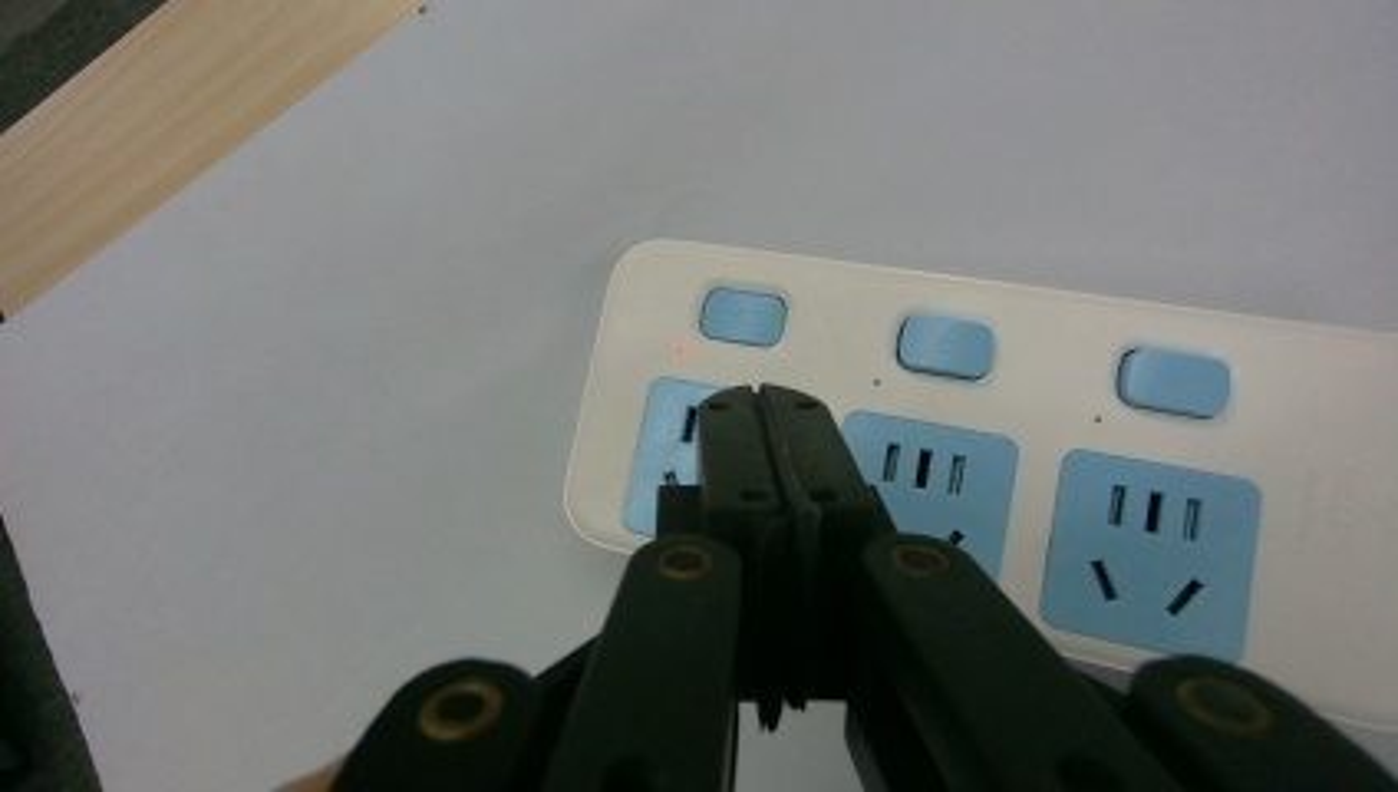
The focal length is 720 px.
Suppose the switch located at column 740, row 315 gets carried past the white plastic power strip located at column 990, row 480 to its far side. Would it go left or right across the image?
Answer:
Right
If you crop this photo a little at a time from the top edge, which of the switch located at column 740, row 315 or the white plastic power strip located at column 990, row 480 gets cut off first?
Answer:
The switch
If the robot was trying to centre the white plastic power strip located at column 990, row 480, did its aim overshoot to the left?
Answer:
Yes
